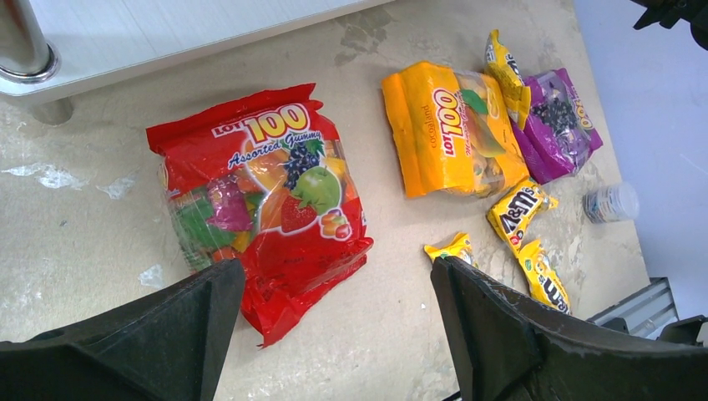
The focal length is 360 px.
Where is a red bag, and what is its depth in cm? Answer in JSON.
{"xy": [266, 210], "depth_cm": 23.7}
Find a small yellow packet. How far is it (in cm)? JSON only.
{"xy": [547, 290], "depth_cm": 45.0}
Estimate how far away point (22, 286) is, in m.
0.222
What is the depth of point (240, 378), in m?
0.275
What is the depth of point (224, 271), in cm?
12.7
